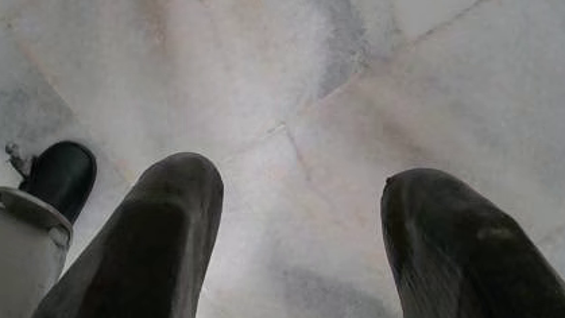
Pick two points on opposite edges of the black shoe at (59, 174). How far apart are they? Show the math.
True span ≈ 7.4 cm
Edge pixels: (33, 161), (91, 190)
Apparent span = √((91 − 33)² + (190 − 161)²) = 65 px
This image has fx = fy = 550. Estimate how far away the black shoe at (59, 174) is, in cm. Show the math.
Distance = focal length × true span ÷ apparent span = 550 × 7.4 ÷ 65 = 62.6 cm
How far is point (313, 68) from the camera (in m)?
0.67
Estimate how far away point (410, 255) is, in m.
0.09
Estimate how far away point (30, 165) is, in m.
0.65
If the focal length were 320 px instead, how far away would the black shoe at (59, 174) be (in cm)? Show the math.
Distance = focal length × true span ÷ apparent span = 320 × 7.4 ÷ 65 = 36.4 cm
